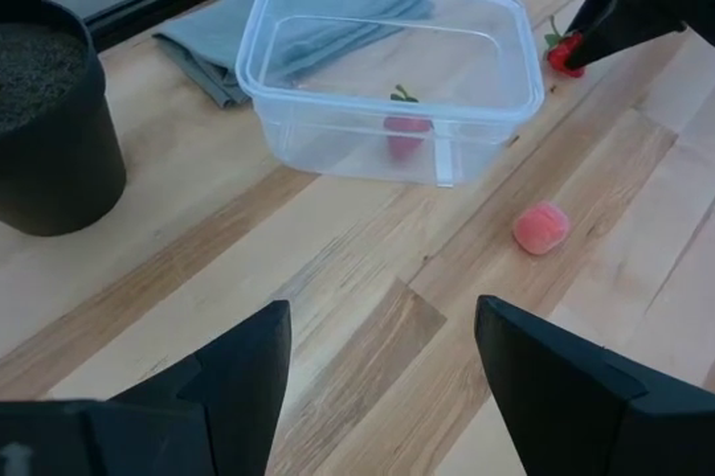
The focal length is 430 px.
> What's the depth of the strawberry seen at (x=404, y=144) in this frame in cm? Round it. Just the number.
26
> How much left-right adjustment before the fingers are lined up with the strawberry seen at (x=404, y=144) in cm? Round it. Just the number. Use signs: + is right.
3
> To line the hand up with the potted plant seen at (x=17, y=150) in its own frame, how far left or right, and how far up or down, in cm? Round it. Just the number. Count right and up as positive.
(-17, 3)
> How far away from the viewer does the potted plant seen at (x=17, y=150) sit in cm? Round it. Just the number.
20
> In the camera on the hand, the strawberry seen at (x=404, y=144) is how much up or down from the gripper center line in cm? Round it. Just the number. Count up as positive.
2
